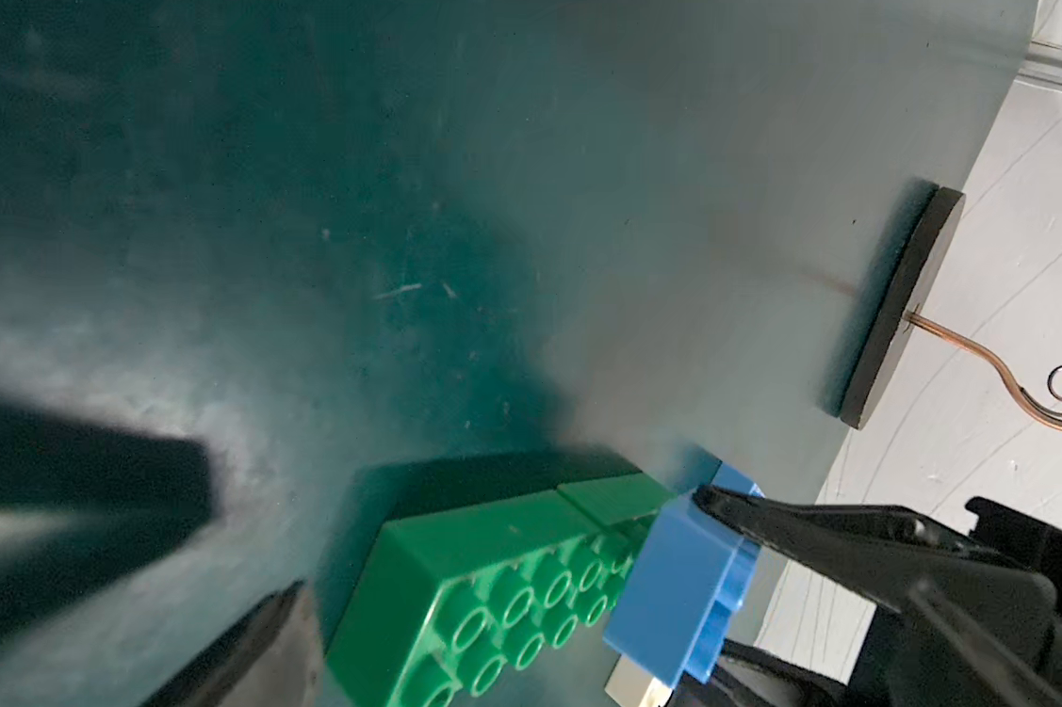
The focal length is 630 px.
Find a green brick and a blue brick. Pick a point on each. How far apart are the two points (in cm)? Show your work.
Green brick: pixel (481, 585), depth ≈ 13.0 cm
Blue brick: pixel (695, 565), depth ≈ 15.5 cm
Difference across the image ≈ 4.8 cm
Depth difference = 15.5 - 13.0 = 2.5 cm
Straight-line distance = √(difference across the image² + depth difference²) = √(4.8² + 2.5²) = 5.4 cm
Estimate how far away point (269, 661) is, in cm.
8.6
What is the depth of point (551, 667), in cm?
23.7
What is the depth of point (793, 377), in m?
0.372
